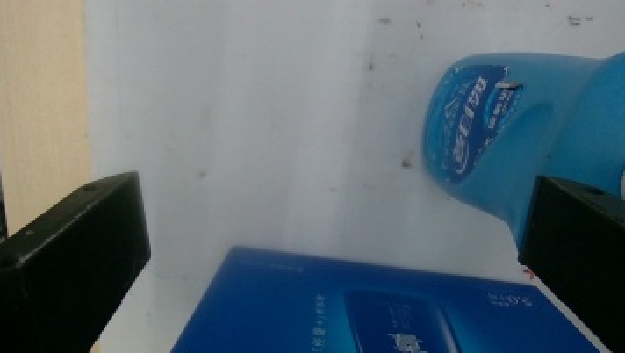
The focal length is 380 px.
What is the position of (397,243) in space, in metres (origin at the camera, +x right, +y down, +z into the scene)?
(0.067, 0.053, 0.305)

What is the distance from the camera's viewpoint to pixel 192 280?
0.320 m

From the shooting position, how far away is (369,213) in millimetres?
299

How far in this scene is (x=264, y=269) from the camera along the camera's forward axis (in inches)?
10.90

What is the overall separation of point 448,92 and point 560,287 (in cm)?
17.5

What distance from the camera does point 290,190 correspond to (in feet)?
0.970

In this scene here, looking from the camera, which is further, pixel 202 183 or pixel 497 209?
pixel 202 183

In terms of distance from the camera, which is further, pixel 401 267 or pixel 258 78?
pixel 401 267

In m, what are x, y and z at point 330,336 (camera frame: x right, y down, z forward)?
(0.010, 0.090, 0.215)

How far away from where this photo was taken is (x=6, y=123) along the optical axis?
29.9 cm

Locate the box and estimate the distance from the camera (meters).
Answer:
(388,322), 0.236 meters

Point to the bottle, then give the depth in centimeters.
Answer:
[539, 132], 14.0 centimeters

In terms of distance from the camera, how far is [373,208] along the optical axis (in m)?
0.298

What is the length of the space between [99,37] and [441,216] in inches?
11.40

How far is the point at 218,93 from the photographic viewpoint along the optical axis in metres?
0.277

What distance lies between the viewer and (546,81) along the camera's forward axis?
147 millimetres

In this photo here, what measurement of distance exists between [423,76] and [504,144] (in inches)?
4.78

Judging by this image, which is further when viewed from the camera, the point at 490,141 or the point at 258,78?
the point at 258,78

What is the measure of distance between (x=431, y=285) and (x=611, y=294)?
0.226 meters
